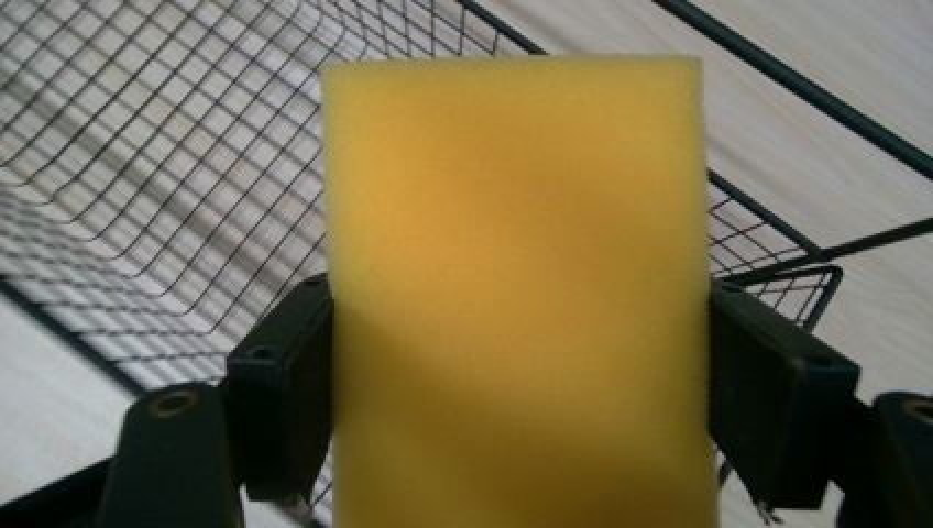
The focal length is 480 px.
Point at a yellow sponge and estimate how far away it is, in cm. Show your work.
Location: (516, 181)
Opposite edges: (335, 299), (704, 288)
Size in the image = √((704 - 335)² + (299 - 288)²) = 369 px
Real size ≈ 6.5 cm
Distance from the camera = focal length × real size / size in the image = 480 × 6.5 / 369 = 8.5 cm
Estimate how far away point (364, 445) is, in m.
0.082
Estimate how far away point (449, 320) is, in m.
0.080
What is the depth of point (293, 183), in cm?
21.4
